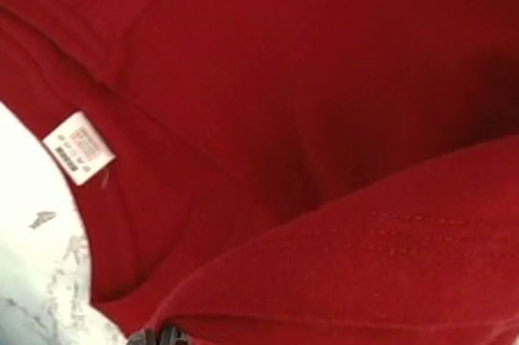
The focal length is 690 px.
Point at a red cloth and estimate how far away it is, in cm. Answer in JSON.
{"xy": [395, 83], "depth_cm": 26.1}
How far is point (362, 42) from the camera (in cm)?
25.9
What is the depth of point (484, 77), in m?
0.25
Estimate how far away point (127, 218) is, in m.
0.31
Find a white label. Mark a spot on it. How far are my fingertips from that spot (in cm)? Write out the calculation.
Where the fingertips would meet: at (158, 343), depth ≈ 14.9 cm
White label: at (76, 144), depth ≈ 30.0 cm
Ahead = object depth − fingertip depth = 30.0 − 14.9 = 15.1 cm
Right of the fingertips ≈ -3.7 cm
Down from the fingertips ≈ -6.8 cm
Distance = √(ahead² + right² + down²) = √(15.1² + (-3.7)² + (-6.8)²) = 17.0 cm
